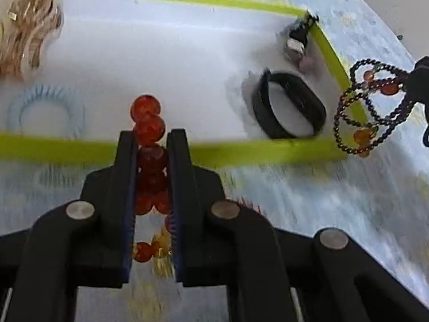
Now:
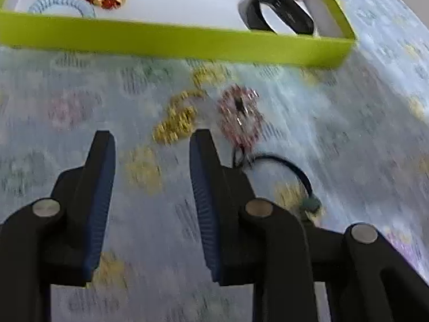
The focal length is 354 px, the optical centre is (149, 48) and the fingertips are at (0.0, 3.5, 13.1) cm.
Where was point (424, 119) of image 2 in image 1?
out of view
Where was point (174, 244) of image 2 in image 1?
out of view
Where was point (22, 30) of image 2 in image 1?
out of view
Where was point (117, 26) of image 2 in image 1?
[104, 144]
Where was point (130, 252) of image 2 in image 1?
out of view
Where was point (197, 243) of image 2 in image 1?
out of view
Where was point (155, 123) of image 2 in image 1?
[154, 254]
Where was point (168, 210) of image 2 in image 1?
out of view
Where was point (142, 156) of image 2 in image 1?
[142, 292]
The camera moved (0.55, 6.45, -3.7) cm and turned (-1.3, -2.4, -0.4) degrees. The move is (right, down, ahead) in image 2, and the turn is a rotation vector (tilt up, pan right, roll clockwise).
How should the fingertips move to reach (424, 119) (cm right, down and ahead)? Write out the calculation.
Match in image 1: out of view, so can't triangulate
Depth ≈ 23.9 cm
Right of the camera ≈ 24.3 cm
Down from the camera ≈ 6.4 cm
Offset = (right, down, depth) − fingertips = (24.3, 6.4, 23.9) − (0.0, 3.5, 13.1) = (24.3, 2.9, 10.8) cm
Between the fingers? no
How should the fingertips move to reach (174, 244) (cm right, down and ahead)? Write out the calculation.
Match in image 1: out of view, so can't triangulate
Depth ≈ 15.9 cm
Right of the camera ≈ 1.2 cm
Down from the camera ≈ 9.9 cm
Offset = (right, down, depth) − fingertips = (1.2, 9.9, 15.9) − (0.0, 3.5, 13.1) = (1.2, 6.4, 2.8) cm
Between the fingers? no
